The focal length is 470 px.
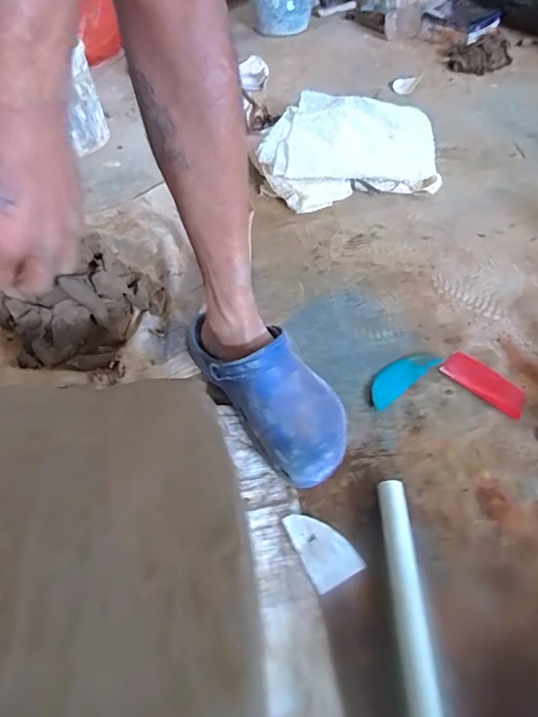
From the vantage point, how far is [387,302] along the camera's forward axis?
0.708 metres

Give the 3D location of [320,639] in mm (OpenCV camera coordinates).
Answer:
(48, 263, 437)

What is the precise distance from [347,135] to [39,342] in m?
0.670

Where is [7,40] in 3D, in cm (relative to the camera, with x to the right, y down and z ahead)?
(-14.4, -17.5, 25.7)

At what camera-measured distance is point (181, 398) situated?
0.453m

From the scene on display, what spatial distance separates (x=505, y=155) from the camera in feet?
3.119

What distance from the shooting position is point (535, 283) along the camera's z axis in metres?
0.716

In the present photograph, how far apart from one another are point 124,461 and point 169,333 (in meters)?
0.293

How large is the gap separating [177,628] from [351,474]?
0.273 meters

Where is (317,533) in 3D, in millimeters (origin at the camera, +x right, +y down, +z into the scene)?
(51, 187, 499)

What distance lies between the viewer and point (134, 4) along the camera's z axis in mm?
347

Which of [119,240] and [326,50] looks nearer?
[119,240]

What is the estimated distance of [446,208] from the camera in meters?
0.853

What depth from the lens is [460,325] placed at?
674 mm

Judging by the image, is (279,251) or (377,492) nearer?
(377,492)

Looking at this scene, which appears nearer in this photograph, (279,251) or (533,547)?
(533,547)

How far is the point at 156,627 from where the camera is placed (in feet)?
1.066

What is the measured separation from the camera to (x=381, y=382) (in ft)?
2.002

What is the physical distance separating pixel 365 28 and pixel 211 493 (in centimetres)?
154.3

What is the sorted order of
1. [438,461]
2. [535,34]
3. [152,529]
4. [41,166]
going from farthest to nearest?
[535,34] → [438,461] → [152,529] → [41,166]

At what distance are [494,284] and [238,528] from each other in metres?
0.564

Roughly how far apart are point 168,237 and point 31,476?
1.708ft

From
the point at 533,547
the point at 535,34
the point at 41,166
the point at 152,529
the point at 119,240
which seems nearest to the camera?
the point at 41,166
